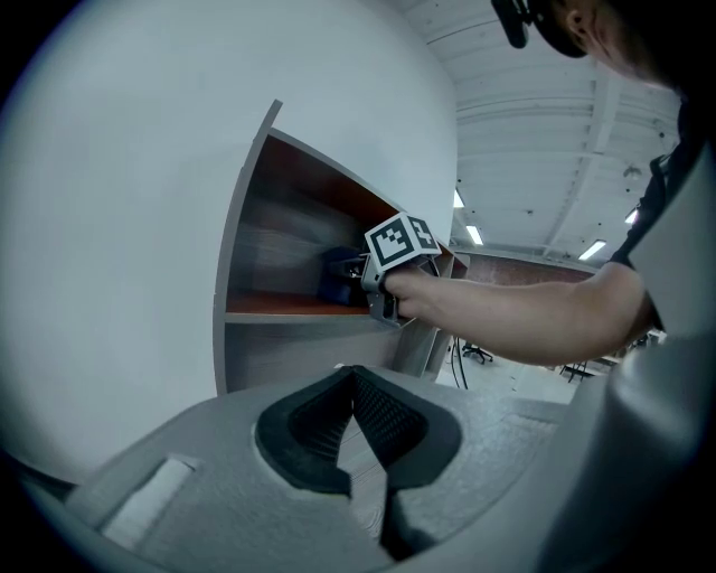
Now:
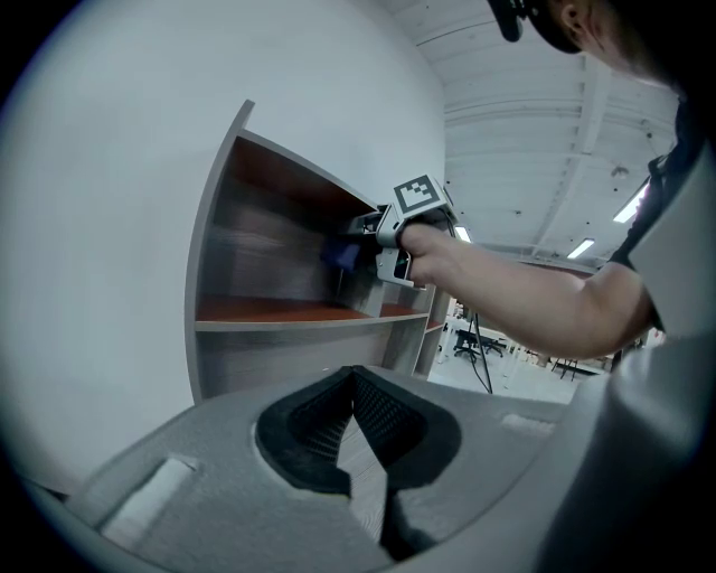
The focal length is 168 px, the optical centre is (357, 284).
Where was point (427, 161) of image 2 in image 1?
[440, 160]
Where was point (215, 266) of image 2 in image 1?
[239, 261]
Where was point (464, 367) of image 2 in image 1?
[472, 368]
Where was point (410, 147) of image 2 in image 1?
[423, 146]
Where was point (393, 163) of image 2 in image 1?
[407, 163]
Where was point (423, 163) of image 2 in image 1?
[436, 163]
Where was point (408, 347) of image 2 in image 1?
[420, 345]
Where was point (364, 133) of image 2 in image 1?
[379, 133]
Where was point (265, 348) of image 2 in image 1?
[284, 342]
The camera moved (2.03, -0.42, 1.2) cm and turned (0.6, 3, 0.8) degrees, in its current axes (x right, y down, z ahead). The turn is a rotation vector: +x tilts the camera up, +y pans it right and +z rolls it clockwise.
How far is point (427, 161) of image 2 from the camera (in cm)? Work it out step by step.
Same point in image 1: (440, 160)
Lens distortion: too large to triangulate
Depth by eye: about 71.9 cm
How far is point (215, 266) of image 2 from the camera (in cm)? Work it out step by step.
Same point in image 1: (239, 261)
Lens distortion: too large to triangulate
Depth by eye: about 23.9 cm
